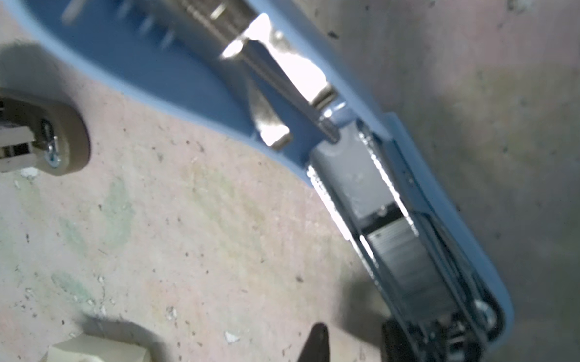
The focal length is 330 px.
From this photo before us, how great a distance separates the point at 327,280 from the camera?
4.08 inches

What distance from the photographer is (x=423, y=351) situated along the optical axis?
0.255 feet

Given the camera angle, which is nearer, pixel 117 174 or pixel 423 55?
pixel 423 55

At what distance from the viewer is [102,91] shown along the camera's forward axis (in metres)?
0.137

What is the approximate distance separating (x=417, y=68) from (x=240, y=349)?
0.116m

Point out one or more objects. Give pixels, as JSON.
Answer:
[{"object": "staples", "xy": [407, 266]}, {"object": "stapler", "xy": [230, 58]}]

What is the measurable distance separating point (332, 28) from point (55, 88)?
12.9 centimetres

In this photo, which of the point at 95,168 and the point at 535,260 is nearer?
the point at 535,260

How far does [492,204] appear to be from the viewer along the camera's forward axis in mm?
70

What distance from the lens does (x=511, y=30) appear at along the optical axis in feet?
0.191

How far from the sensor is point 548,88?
0.057 metres

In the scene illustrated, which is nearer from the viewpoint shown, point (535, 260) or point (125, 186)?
point (535, 260)

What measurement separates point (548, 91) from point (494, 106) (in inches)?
0.41

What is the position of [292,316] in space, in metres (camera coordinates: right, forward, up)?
(0.002, 0.116, -0.042)

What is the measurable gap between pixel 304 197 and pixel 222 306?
0.195ft

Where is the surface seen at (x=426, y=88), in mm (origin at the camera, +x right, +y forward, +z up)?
(32, 71, 20)

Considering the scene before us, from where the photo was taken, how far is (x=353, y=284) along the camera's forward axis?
3.87 inches

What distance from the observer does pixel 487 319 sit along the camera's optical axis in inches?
2.79
